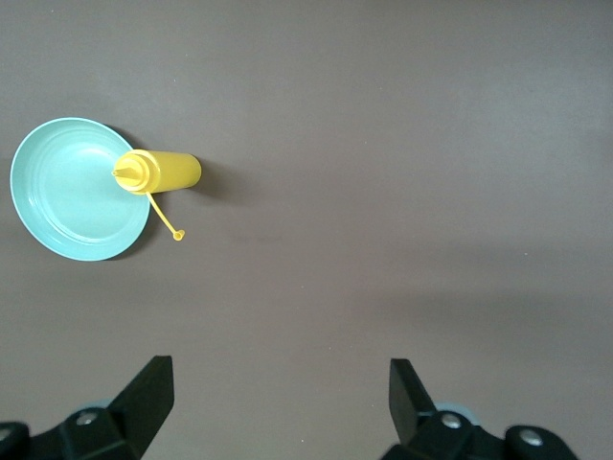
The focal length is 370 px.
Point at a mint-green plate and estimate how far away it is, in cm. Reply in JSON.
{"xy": [71, 203], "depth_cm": 53.3}
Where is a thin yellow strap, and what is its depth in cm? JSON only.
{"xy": [177, 234], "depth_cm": 41.7}
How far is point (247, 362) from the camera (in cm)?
57.4
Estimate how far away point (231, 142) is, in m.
0.511
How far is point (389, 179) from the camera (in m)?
0.511
